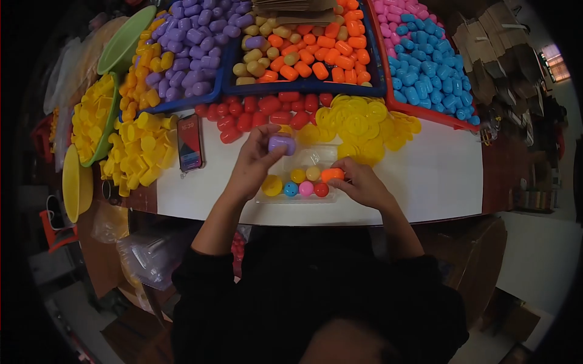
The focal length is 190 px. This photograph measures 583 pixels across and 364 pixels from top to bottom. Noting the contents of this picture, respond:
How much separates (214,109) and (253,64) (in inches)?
5.50

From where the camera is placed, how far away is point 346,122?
38.9 cm

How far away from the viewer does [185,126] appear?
403 millimetres

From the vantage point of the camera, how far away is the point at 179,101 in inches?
13.98

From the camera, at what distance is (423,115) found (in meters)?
0.39

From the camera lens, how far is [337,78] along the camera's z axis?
16.17 inches

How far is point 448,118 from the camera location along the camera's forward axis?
0.40m

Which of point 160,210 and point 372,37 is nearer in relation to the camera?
point 372,37

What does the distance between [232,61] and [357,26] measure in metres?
0.33

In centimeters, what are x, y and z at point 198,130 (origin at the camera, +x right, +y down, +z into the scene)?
(-26.9, -13.0, 40.7)

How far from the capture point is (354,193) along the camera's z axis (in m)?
0.32

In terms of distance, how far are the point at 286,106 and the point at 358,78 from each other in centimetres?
19.7

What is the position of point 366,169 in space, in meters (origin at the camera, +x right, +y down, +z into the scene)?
(0.111, -0.020, 0.322)

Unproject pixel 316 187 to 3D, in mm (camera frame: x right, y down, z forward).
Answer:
(26, 14, 384)

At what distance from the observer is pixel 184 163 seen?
399mm

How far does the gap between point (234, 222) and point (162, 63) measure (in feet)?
1.33

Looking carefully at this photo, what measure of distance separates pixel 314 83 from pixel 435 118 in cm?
34.0

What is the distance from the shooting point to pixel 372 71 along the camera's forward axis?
0.39 metres

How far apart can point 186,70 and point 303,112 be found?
0.32 meters
